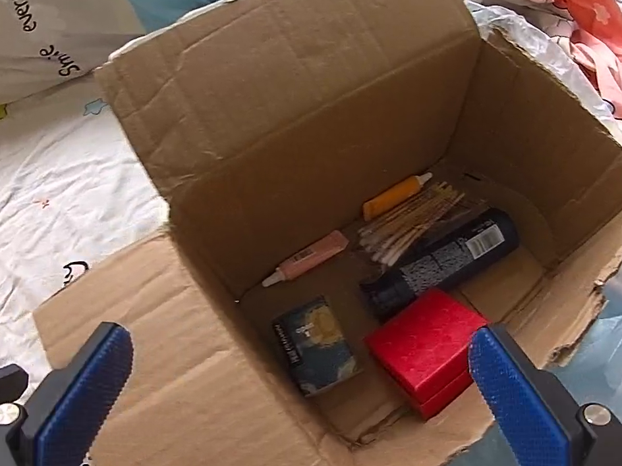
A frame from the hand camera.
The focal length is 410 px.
(1) Before I do anything, I need to know how wide the dark bottle at x=486, y=239 is. Measure in centimetres.
Solution: 3.8
(2) So how far is the cardboard box at x=277, y=108 from the red box at x=420, y=345? Measure in centimetres.
Solution: 17.1
(3) At what distance from the camera does the red box at x=420, y=345 appear? Measure in centimetres.
Solution: 24.5
(4) Could you estimate how far the cardboard box at x=277, y=108 is from the camera? Measure in centimetres.
Solution: 20.5
(5) The dark bottle at x=486, y=239 is how far from the camera? Measure in centimetres.
Solution: 29.7
